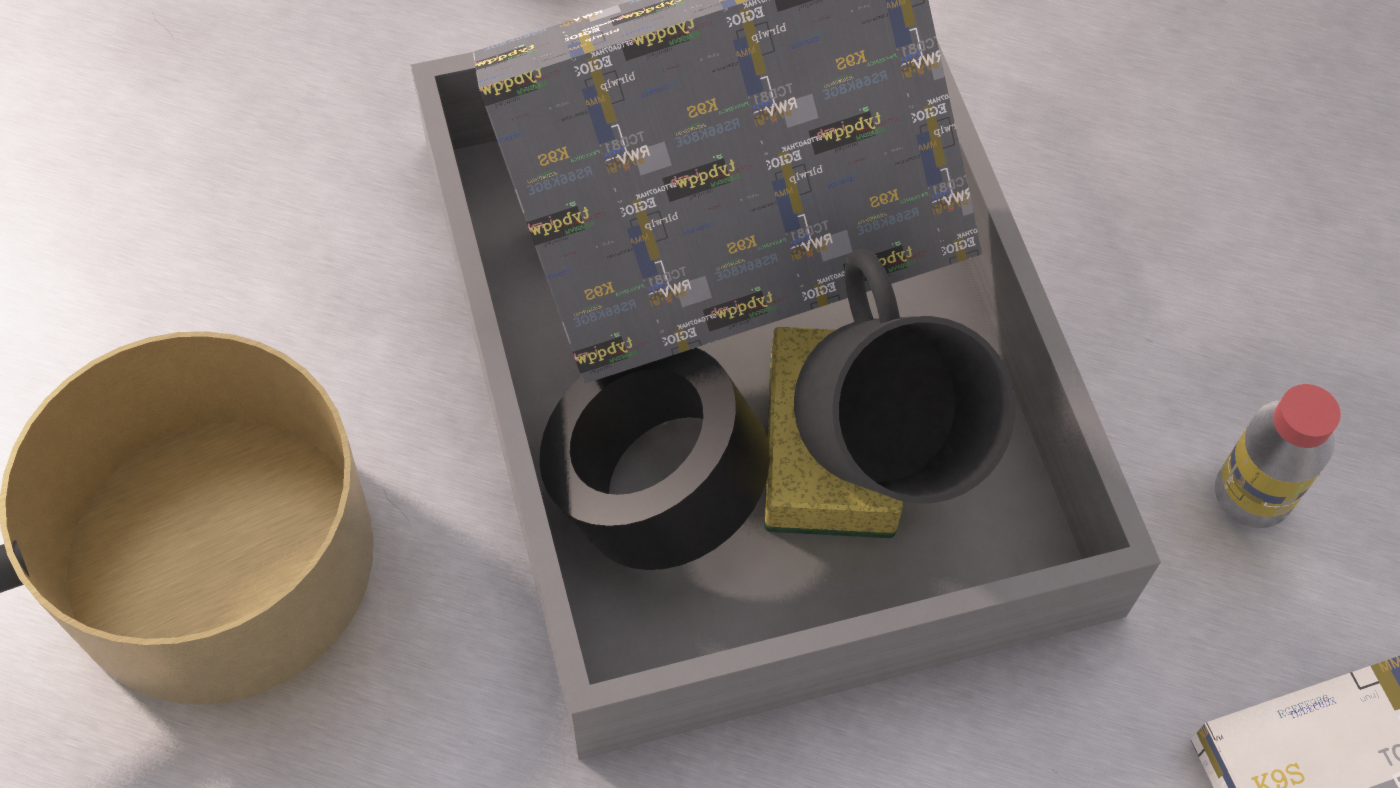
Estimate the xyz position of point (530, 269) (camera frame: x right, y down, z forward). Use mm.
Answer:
(-99, -73, 1035)

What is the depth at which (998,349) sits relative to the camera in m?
1.012

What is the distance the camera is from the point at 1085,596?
0.890m

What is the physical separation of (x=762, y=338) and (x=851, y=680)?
0.214 metres

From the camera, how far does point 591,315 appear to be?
2.963 feet

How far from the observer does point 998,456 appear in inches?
33.03

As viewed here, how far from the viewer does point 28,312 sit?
1019 millimetres

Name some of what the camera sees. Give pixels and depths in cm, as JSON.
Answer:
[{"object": "box", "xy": [725, 163], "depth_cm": 87.6}]

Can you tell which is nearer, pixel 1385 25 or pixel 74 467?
pixel 74 467

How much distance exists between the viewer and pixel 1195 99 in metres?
1.106

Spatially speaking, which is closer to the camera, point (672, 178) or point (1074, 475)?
point (672, 178)

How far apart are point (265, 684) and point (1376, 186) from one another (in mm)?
714

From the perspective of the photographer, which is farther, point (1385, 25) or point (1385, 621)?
point (1385, 25)

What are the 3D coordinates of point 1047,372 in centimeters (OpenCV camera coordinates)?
(18.5, -1.1, 94.0)

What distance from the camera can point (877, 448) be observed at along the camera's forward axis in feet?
3.040

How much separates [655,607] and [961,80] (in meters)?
0.403

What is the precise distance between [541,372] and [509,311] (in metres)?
0.045

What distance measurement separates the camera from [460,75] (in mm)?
1017
